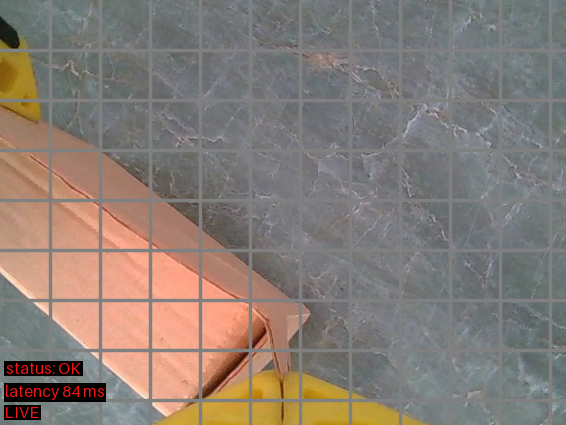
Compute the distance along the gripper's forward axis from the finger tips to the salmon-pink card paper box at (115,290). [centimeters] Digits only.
3.2
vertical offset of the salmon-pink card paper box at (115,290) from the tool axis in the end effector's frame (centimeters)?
up: 0.5
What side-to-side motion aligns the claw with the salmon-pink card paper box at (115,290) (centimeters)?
left: 4.7
